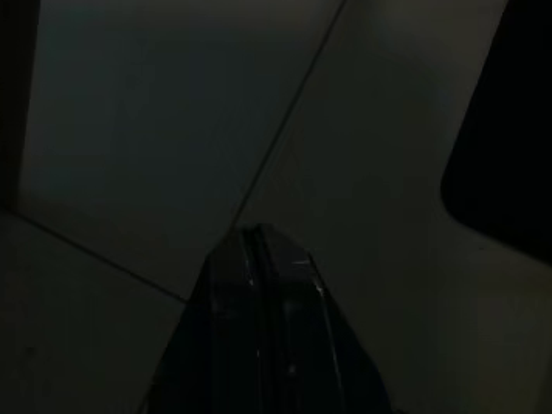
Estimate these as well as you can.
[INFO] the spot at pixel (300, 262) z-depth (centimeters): 8.9
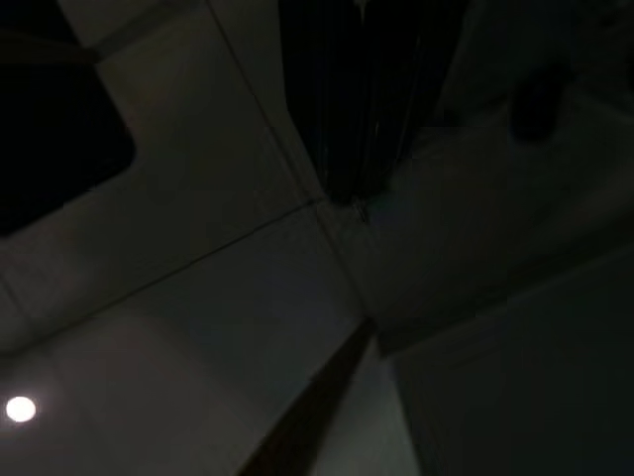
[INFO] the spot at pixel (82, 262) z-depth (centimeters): 77.8
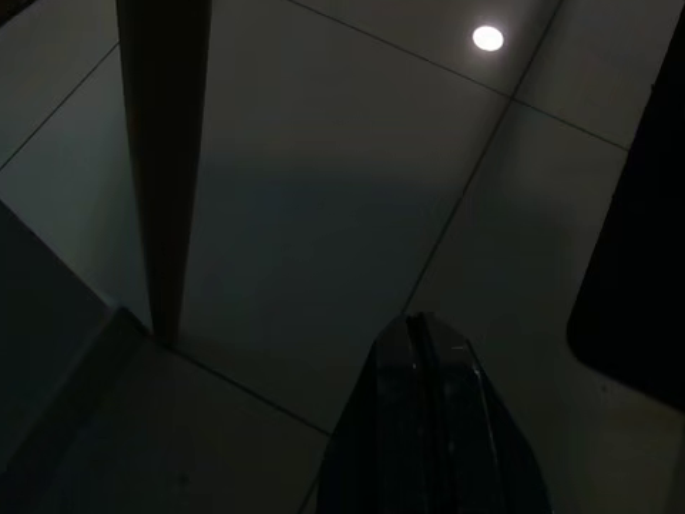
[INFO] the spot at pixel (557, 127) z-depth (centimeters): 87.2
